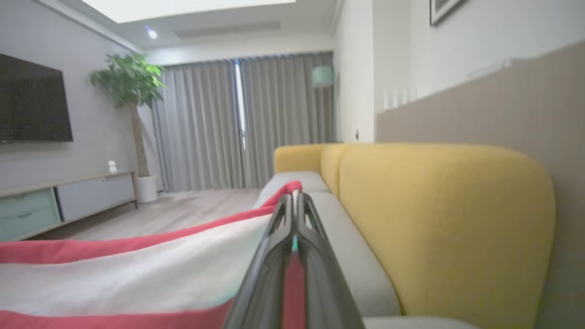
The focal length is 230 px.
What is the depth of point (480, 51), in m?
0.987
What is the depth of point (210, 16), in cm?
276.8
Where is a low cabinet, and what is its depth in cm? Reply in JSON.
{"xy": [63, 201], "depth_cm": 185.7}
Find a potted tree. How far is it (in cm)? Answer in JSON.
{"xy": [130, 87], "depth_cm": 274.6}
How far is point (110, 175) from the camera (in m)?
2.362
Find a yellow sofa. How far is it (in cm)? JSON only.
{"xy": [438, 219], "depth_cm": 48.5}
